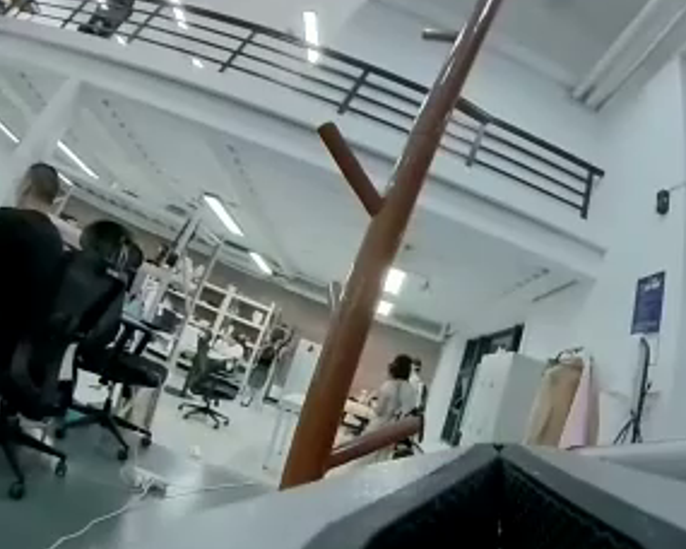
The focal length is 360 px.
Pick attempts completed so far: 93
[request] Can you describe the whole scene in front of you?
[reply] The view is tilted and shows a bright indoor workspace with white walls, ceiling lights and an upper level with a dark railing. A brown wooden pole with short branches stands in the foreground, with black office chairs on the left. Shelves and a few people can be seen further back.
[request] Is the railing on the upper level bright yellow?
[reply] No, the railing is dark.
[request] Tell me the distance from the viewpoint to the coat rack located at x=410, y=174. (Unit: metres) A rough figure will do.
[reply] It's 0.3 m away.
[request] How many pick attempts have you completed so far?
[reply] I have completed 93 pick attempts so far.
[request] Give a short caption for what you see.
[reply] Tilted view of a busy workspace
